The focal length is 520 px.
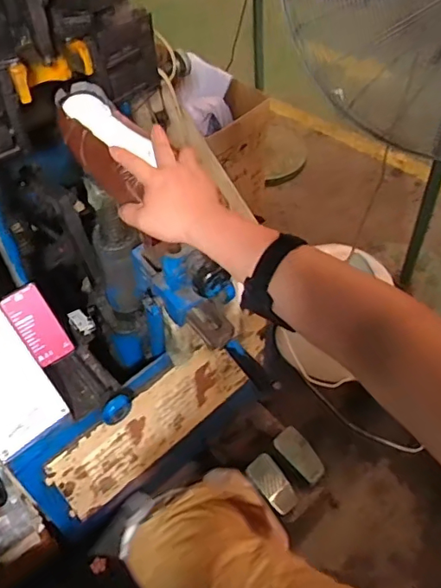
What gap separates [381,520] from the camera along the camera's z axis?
136.8 cm

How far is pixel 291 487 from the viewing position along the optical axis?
141.0cm

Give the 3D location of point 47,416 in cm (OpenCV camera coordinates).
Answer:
(-29.1, 20.4, 88.8)

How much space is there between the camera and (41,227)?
1255 millimetres

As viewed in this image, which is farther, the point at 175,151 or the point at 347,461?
the point at 347,461

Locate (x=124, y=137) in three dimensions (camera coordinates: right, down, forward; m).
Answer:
(-0.119, -0.196, 0.631)

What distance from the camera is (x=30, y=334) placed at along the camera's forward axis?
94.5 cm

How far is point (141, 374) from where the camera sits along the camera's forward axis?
39.87 inches

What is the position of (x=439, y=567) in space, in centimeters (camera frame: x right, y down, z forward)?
(51.0, 63.4, 129.4)

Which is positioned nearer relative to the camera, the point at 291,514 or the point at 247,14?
the point at 291,514

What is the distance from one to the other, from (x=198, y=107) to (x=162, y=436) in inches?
34.66

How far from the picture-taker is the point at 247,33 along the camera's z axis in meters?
1.905

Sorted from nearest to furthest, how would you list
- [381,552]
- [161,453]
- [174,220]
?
[174,220], [161,453], [381,552]

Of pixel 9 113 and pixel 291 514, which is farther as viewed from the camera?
pixel 291 514

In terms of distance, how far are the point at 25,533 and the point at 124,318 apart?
0.493 m

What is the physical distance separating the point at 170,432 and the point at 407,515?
24.82 inches

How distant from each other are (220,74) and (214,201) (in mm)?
952

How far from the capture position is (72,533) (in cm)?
111.8

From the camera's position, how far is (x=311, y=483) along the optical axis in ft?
4.641

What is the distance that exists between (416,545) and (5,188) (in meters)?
1.258

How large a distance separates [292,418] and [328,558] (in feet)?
1.195

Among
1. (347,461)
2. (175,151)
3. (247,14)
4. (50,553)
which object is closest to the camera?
(175,151)

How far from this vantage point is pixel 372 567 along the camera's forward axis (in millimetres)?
1359
